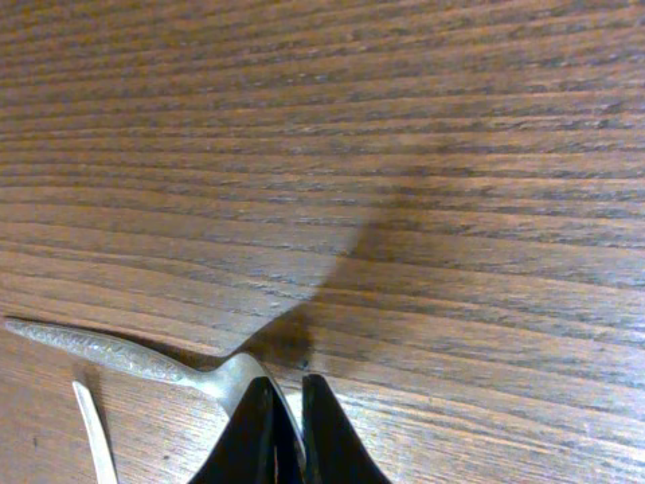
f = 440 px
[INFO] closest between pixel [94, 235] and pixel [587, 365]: pixel [587, 365]
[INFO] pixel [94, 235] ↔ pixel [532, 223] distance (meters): 0.104
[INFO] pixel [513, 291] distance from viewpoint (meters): 0.078
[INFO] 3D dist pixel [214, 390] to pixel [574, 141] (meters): 0.099
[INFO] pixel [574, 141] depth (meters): 0.067
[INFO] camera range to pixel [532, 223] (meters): 0.073
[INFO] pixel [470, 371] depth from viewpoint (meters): 0.087
